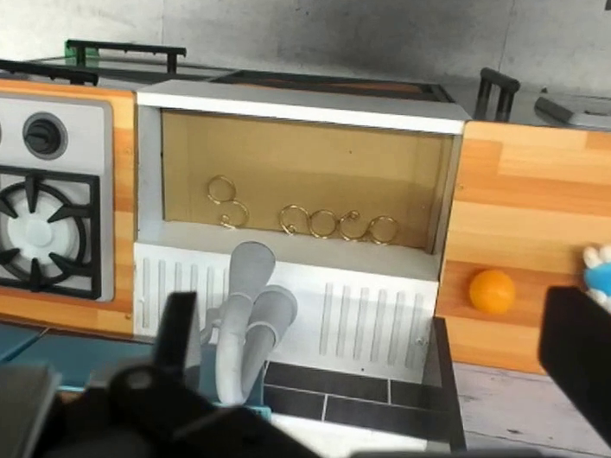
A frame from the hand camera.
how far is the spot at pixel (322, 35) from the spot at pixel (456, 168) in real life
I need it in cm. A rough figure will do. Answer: Roughly 59 cm in a straight line.
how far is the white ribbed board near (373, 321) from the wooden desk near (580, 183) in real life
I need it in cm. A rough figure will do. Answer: Roughly 23 cm in a straight line.
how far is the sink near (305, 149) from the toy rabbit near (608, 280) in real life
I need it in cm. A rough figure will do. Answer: Roughly 32 cm in a straight line.
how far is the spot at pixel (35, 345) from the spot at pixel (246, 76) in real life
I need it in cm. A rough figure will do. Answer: Roughly 56 cm in a straight line.
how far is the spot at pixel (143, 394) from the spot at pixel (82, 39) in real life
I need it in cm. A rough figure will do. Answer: Roughly 119 cm in a straight line.
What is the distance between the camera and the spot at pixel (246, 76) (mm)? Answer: About 1034 mm from the camera.
